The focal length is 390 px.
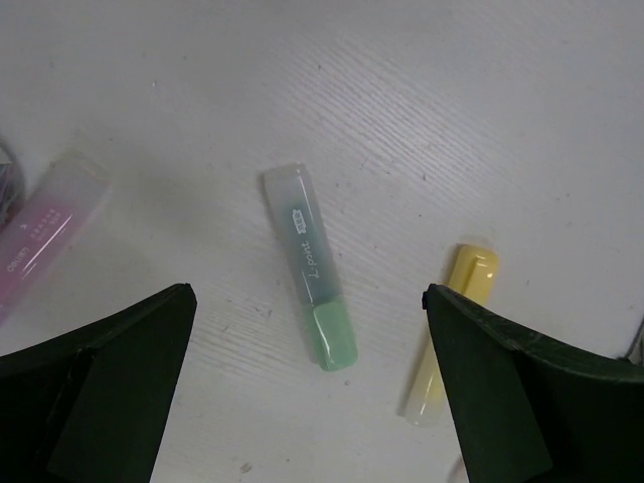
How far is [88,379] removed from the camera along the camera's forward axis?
0.08 meters

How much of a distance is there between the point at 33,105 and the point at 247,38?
0.10 meters

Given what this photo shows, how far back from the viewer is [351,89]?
19.8 centimetres

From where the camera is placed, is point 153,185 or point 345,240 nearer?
point 153,185

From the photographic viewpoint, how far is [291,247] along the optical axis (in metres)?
0.21

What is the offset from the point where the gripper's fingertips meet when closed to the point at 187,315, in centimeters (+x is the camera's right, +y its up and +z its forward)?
(-4.4, -0.9, -0.7)

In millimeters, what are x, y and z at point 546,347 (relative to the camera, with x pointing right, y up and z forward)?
(47, -21, 83)

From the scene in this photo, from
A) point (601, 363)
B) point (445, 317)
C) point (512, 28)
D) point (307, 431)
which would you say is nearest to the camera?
point (601, 363)

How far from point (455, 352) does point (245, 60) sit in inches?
6.25

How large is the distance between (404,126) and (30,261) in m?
0.20

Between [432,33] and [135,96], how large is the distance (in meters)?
0.15

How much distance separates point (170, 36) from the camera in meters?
0.18

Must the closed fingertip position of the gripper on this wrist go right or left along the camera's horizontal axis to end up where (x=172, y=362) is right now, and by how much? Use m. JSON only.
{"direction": "left", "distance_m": 0.044}

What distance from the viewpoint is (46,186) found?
7.11 inches

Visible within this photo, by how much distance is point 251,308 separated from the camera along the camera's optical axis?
0.714 feet

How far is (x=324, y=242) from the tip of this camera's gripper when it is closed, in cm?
6.8

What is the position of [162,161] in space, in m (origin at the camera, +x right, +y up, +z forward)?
(-0.079, 0.042, 0.191)

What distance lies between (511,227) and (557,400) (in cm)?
18.6

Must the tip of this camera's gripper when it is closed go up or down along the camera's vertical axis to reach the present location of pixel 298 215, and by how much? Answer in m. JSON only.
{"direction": "up", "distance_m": 0.033}

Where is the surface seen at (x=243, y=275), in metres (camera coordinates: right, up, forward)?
(-0.044, -0.015, 0.212)

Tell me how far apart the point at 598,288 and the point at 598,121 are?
106 mm

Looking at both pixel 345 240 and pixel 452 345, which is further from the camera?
pixel 345 240

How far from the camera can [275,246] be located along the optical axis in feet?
0.69

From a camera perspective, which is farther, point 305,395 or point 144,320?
point 305,395

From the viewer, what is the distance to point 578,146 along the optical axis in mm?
228

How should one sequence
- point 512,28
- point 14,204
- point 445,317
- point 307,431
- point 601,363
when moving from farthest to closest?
point 307,431 → point 512,28 → point 14,204 → point 445,317 → point 601,363

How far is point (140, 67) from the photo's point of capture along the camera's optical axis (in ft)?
0.59
